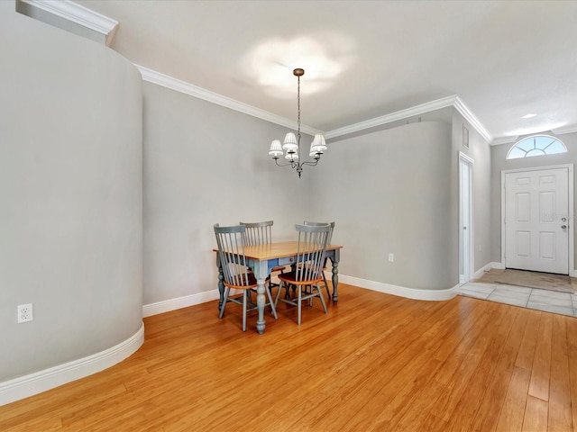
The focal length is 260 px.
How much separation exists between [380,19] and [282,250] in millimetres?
2342

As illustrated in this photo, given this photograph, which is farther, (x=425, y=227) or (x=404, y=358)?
(x=425, y=227)

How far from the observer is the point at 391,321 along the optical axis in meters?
2.86

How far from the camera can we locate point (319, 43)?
248 centimetres

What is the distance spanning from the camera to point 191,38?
2428mm

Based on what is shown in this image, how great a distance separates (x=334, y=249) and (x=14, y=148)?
119 inches

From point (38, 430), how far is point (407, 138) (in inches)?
176

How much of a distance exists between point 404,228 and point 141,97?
358 cm

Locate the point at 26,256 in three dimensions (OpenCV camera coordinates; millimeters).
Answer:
(-1720, 269, 1705)

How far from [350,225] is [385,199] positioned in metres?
0.75

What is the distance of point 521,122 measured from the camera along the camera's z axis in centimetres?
461

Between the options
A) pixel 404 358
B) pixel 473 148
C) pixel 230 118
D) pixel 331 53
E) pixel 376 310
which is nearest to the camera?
pixel 404 358

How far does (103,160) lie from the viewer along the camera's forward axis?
2.03 m

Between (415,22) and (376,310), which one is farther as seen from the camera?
(376,310)

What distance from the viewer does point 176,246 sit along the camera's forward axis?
319 cm

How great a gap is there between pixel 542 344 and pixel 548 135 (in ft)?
15.8

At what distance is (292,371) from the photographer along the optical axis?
6.40 ft

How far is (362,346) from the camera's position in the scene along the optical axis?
231 cm

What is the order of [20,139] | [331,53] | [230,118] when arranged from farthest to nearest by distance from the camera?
[230,118]
[331,53]
[20,139]

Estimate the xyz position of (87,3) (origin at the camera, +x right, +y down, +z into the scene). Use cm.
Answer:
(-157, -167, 203)

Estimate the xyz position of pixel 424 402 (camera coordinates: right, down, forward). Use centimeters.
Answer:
(85, 117, 162)

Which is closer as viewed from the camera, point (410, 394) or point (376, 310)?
point (410, 394)

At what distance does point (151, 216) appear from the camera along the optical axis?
3.00 metres
